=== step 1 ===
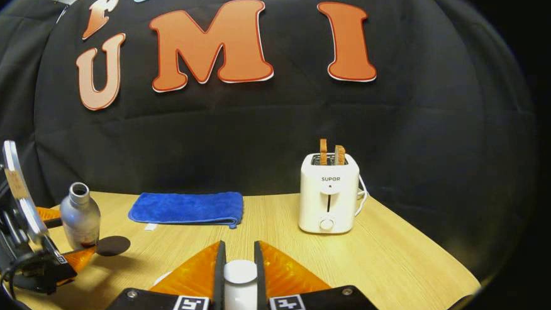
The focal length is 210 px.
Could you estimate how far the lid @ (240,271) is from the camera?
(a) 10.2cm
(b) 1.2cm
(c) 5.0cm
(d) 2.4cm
a
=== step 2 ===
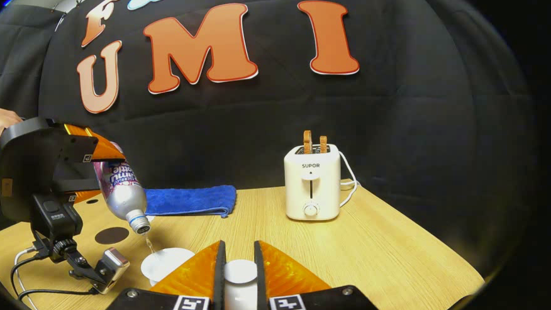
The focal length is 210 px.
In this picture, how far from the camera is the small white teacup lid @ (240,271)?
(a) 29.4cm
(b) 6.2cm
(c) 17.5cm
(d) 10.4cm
d
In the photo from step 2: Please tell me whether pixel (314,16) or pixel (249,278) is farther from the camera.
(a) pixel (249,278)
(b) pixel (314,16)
b
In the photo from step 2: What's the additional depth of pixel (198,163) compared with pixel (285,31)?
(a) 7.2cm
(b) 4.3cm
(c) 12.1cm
c
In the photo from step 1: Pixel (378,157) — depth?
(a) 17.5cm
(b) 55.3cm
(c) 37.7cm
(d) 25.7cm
b
